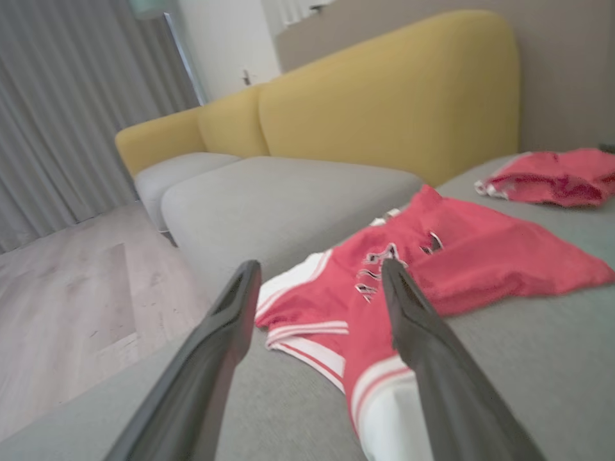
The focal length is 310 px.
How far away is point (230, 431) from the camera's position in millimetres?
238

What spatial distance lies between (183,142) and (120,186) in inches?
42.21

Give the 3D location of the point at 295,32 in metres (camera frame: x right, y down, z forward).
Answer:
(-0.061, -0.987, 1.593)

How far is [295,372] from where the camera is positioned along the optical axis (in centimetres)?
27.1

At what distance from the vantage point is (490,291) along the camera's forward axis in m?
0.27

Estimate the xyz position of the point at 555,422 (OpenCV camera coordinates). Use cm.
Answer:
(15.9, 12.3, 18.3)

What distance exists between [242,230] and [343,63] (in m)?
0.65

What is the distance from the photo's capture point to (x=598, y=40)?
65.5 cm

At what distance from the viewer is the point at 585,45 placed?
0.68 m

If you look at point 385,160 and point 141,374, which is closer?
point 141,374

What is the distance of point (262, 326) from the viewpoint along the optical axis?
0.34m

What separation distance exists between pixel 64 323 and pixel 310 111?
4.304 feet

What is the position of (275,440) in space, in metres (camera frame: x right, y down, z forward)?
(-0.023, 0.154, 0.220)

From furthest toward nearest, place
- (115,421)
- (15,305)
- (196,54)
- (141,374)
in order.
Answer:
(196,54), (15,305), (141,374), (115,421)

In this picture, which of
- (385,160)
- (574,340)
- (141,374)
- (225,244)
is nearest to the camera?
(574,340)

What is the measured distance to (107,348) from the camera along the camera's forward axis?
3.406ft

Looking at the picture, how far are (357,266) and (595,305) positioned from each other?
0.745ft

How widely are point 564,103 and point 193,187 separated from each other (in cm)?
119.8

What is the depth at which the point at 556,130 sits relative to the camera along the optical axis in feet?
2.62

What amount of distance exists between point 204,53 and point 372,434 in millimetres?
3093

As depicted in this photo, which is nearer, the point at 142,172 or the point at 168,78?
the point at 142,172

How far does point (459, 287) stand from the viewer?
0.903 ft
